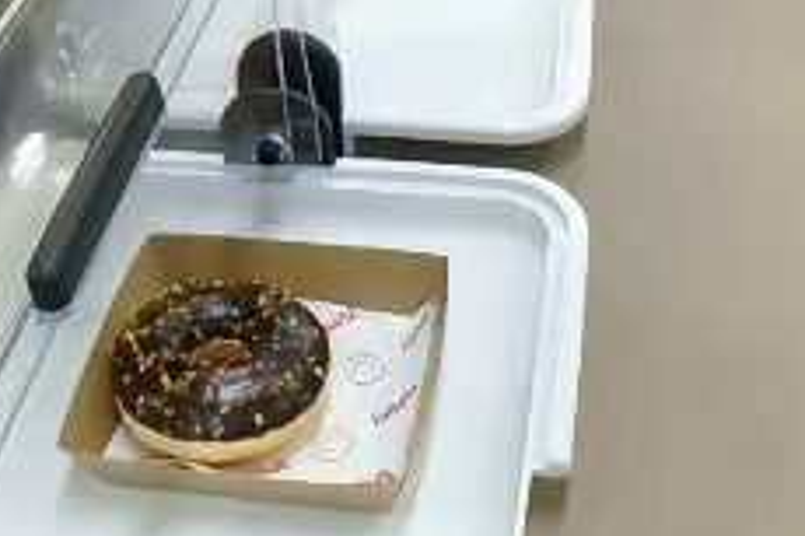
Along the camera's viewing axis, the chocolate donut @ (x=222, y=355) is 55 centimeters out.
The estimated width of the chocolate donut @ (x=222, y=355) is 9 centimeters.
